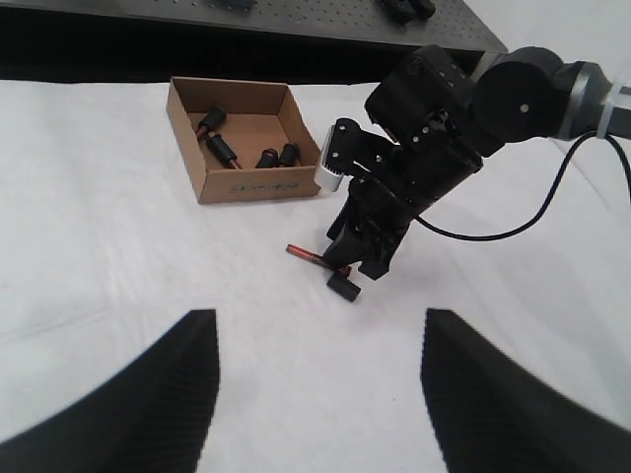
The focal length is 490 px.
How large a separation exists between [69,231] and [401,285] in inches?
13.68

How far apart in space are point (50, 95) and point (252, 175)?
0.247 m

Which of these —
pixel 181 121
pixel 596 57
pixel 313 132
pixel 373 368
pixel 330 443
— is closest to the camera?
pixel 330 443

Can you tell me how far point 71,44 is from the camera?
57.8 cm

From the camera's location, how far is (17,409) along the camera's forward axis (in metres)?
0.354

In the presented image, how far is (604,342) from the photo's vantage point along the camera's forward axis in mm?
613

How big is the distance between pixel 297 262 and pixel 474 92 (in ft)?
0.849

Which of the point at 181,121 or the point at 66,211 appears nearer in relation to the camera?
the point at 66,211

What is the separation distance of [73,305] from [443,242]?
426mm

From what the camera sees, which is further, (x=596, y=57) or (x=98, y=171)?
(x=596, y=57)

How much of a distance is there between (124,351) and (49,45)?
380mm

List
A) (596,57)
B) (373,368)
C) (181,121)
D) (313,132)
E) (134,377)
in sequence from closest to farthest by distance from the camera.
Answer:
(134,377), (373,368), (181,121), (313,132), (596,57)

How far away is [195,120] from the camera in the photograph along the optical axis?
596mm

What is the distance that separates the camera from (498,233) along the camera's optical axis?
0.678 metres

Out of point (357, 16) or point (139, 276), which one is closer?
point (139, 276)

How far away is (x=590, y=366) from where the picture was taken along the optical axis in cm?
58.0

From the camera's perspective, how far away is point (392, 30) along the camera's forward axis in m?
0.823

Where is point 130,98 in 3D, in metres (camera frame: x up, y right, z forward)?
(0.140, -0.222, 0.585)

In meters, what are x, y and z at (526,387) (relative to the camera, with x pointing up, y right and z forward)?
(-0.028, 0.035, 0.081)

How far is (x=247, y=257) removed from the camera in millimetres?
505

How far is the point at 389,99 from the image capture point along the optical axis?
1.269ft

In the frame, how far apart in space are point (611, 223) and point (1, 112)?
2.820 ft

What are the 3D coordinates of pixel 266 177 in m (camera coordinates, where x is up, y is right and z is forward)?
(0.041, -0.054, 0.525)
